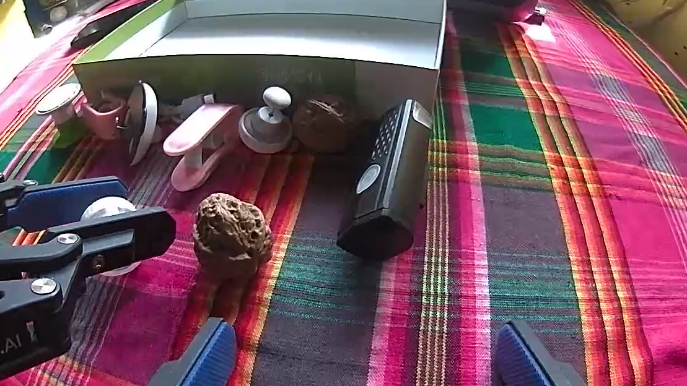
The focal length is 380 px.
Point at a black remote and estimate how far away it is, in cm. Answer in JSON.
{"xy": [377, 223], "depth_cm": 12.0}
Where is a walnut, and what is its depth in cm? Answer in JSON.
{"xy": [233, 236], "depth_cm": 11.5}
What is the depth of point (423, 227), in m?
0.15
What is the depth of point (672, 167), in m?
0.18
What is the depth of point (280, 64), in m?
0.17
